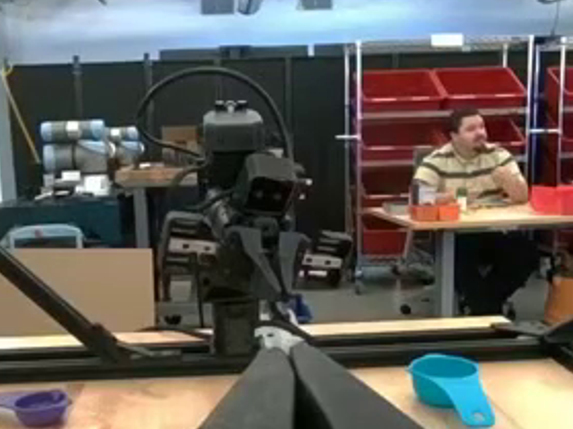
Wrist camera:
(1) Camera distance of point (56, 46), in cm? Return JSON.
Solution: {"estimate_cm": 460.3}
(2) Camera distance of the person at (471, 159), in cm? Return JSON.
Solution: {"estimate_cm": 345.1}
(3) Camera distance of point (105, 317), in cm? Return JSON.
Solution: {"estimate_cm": 248.2}
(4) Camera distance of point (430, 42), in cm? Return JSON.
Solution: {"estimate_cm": 440.7}
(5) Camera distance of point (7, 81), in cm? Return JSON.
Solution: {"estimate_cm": 376.0}
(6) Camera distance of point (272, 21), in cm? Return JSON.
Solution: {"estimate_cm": 479.3}
